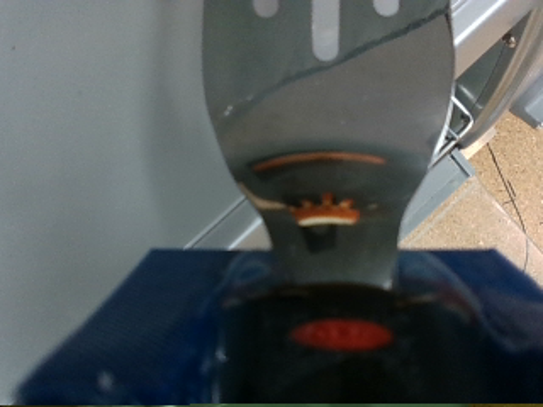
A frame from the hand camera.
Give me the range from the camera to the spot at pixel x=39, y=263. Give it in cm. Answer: 15.8 cm.
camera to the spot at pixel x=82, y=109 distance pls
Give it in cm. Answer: 16.5 cm.
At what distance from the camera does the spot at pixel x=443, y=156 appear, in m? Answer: 0.348 m.
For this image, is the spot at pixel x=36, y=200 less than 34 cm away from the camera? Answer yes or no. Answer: Yes.
